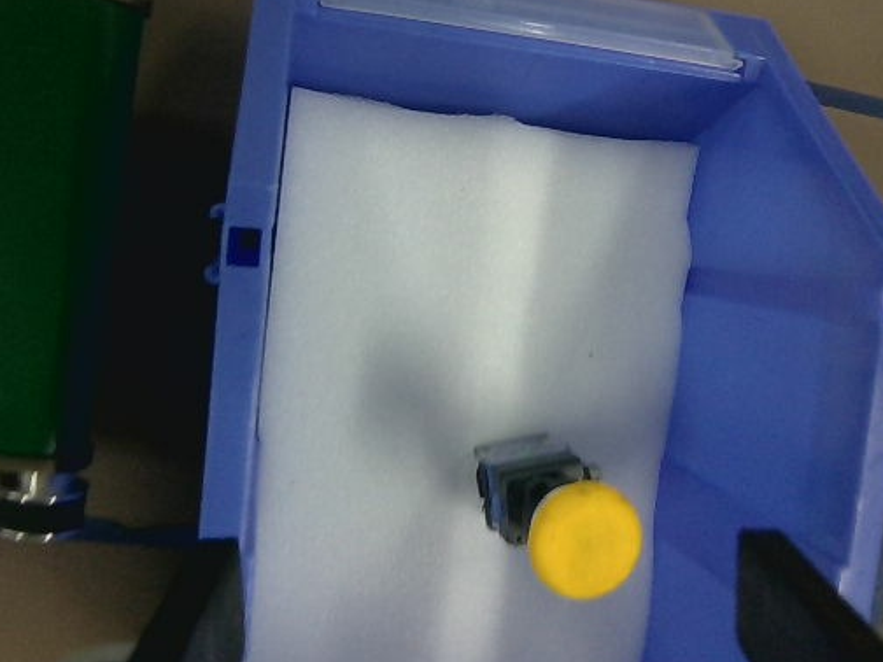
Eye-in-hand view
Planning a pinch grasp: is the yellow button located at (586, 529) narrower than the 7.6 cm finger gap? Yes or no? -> yes
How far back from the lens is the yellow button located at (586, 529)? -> 26.4 cm
